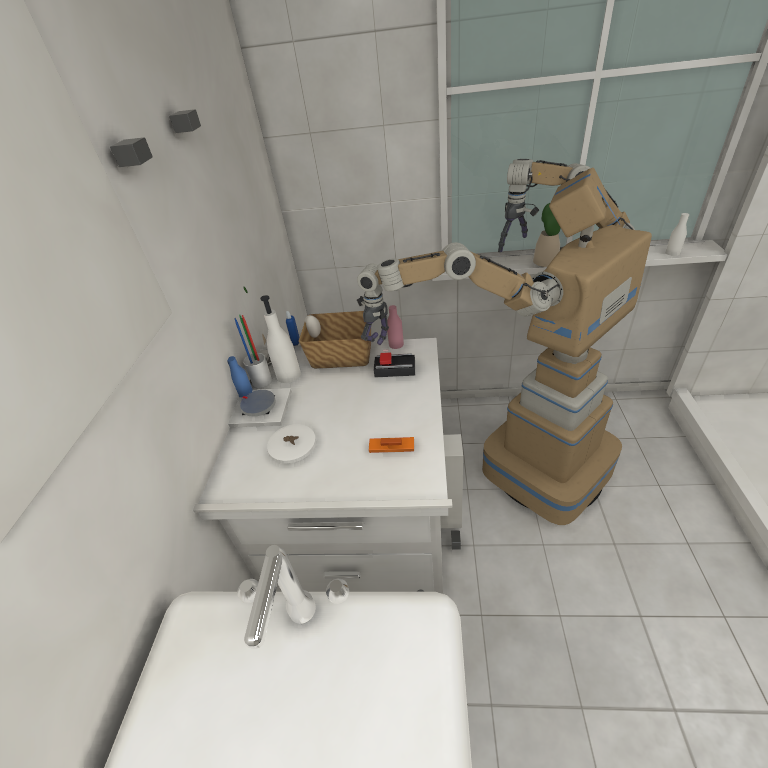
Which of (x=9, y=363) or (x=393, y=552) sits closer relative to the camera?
(x=9, y=363)

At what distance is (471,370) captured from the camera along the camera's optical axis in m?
2.618

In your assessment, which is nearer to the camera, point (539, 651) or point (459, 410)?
point (539, 651)

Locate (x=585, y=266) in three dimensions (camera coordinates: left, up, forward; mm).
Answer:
(-628, 366, 1407)

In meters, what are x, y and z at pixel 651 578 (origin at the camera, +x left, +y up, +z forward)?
(-1.087, -0.790, 1.835)

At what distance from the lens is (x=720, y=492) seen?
209.0 centimetres

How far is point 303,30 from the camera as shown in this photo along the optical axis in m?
1.626

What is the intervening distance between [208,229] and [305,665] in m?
1.177

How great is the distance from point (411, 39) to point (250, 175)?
0.759 meters

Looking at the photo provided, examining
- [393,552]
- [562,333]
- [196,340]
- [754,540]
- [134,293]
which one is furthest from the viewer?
[754,540]

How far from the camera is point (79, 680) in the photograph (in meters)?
0.797

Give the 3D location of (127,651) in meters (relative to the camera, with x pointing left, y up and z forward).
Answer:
(0.523, -0.546, 0.922)

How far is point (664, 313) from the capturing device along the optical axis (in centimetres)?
231.3

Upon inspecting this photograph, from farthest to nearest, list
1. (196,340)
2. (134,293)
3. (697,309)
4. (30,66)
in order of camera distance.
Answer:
(697,309)
(196,340)
(134,293)
(30,66)

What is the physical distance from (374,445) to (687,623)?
143.2 cm

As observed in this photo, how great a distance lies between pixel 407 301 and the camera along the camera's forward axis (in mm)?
2338

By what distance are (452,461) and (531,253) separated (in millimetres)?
1065

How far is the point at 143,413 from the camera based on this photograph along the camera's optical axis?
1.008 meters

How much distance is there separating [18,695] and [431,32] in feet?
6.852

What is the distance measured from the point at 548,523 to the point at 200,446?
1570 millimetres

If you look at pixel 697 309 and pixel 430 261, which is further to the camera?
pixel 697 309

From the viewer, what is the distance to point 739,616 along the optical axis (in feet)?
5.572

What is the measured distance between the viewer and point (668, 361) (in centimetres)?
251.0
